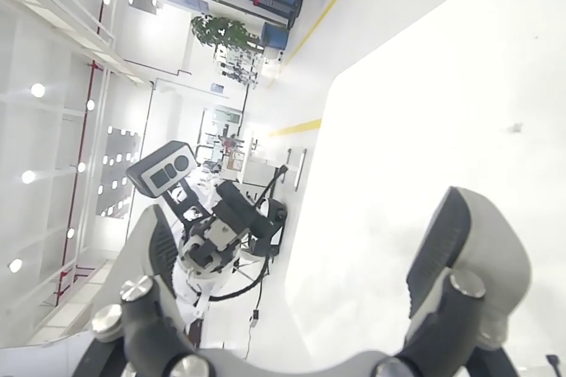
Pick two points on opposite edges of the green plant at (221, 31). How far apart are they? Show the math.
True size: about 116.3 cm
Edge pixels: (191, 28), (253, 35)
Apparent size = sqrt((253 - 191)^2 + (35 - 28)^2) = 62 px
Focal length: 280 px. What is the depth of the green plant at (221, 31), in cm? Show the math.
Depth = focal length * true size / apparent size = 280 * 116.3 / 62 = 525.2 cm
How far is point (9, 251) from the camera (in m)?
4.677
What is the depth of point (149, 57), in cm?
634.3
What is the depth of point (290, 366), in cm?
225.6
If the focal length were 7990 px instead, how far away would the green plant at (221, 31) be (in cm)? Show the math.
Depth = focal length * true size / apparent size = 7990 * 116.3 / 62 = 14987.7 cm
